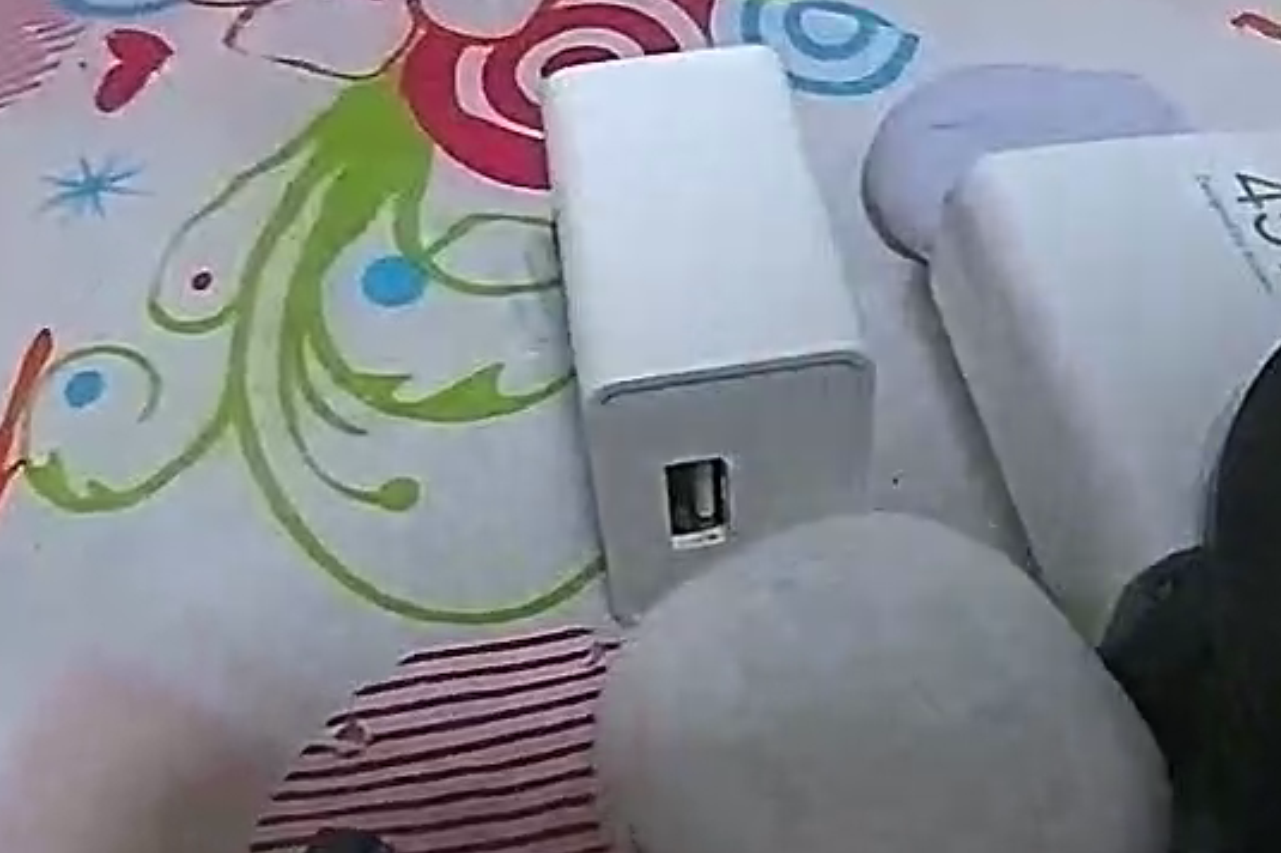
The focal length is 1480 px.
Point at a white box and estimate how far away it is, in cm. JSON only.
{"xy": [726, 386], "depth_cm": 12.7}
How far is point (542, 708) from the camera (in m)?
0.144
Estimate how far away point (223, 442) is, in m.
0.165
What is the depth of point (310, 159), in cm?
19.7
